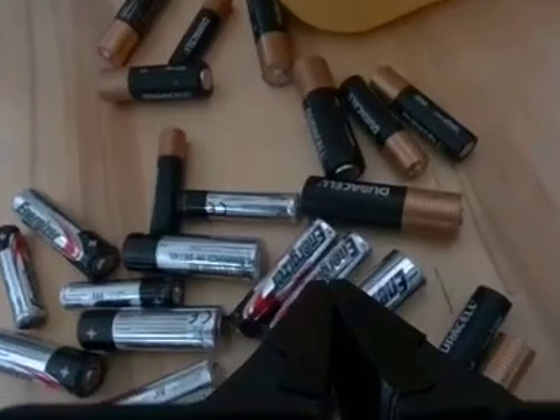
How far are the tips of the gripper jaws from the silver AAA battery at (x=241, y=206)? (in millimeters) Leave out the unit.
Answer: 61
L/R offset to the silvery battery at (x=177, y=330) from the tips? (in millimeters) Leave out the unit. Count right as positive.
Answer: -41
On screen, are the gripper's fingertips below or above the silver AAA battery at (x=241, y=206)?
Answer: below
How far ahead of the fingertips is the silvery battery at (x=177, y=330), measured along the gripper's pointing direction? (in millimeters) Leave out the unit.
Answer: 29
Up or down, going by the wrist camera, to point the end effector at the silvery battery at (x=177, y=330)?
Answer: down
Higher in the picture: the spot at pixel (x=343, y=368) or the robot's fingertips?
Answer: the robot's fingertips
